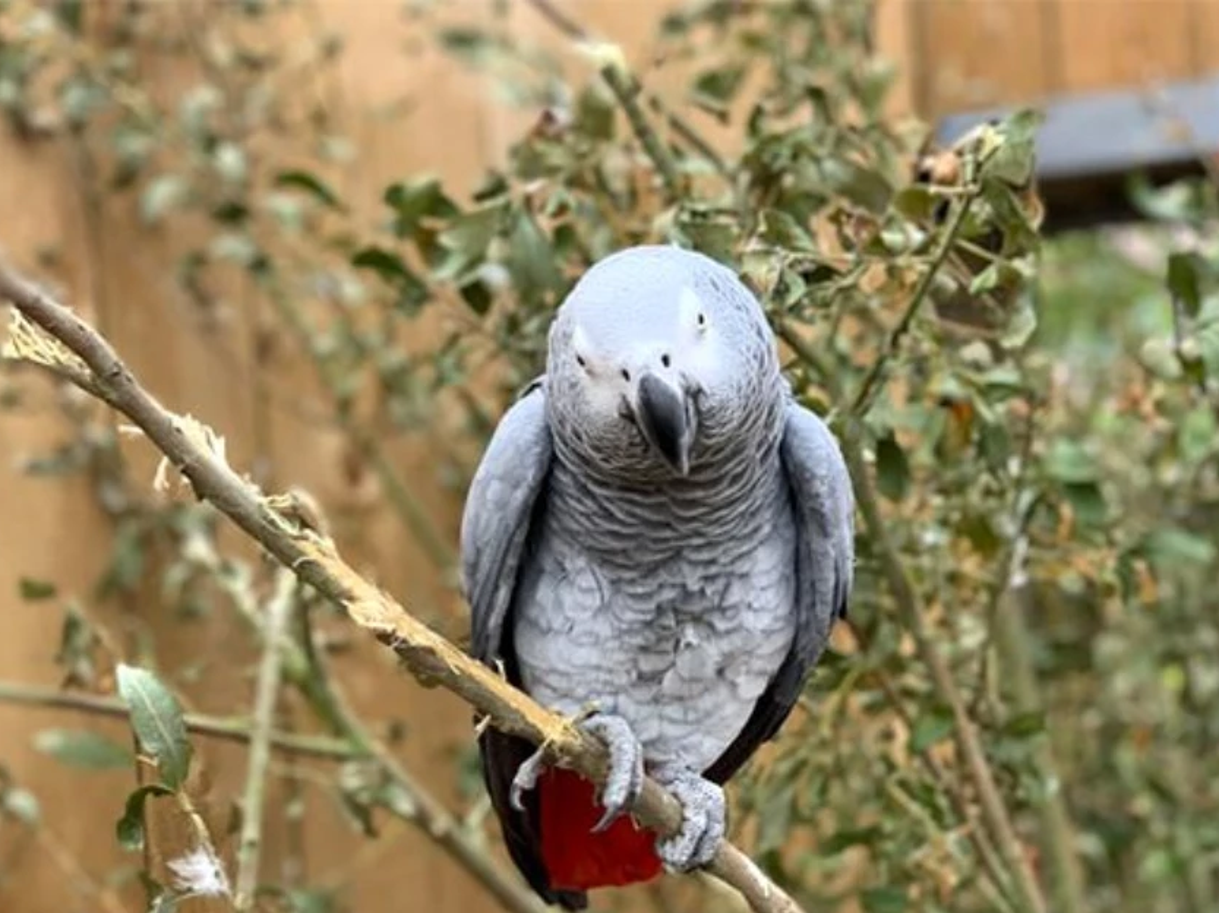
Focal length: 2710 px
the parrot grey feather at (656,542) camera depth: 89.1 centimeters
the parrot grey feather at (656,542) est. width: 13.0 centimeters
